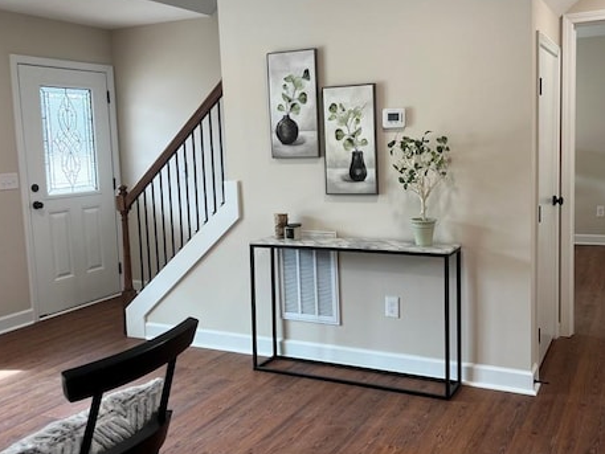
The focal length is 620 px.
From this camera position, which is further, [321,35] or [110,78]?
[110,78]

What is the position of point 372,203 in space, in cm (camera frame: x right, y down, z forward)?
(41, -14, 359)

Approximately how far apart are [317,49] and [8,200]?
283cm

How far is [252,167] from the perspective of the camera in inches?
156

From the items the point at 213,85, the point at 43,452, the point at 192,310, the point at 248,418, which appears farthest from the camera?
the point at 213,85

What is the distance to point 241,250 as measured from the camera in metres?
4.09

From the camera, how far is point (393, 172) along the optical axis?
350 centimetres

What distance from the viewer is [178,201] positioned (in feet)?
18.5

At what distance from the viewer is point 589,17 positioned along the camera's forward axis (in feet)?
12.4

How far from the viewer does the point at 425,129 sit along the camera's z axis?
3378mm

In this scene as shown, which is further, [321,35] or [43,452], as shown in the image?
[321,35]

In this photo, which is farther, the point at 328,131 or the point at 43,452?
the point at 328,131

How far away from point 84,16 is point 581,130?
569 cm

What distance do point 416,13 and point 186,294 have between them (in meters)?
2.39

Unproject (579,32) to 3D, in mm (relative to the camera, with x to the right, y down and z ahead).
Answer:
(3093, -2175, 6777)

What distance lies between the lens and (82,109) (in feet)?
18.3

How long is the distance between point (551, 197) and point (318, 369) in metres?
1.79

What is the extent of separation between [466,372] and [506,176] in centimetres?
112

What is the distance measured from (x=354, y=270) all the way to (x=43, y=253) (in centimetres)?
290

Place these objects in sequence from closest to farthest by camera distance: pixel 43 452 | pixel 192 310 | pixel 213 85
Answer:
1. pixel 43 452
2. pixel 192 310
3. pixel 213 85

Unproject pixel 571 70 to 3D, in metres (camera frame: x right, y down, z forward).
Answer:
(1.75, -1.01, 3.94)

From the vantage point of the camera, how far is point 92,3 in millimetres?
4686

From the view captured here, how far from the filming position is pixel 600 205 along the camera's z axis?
7.41m
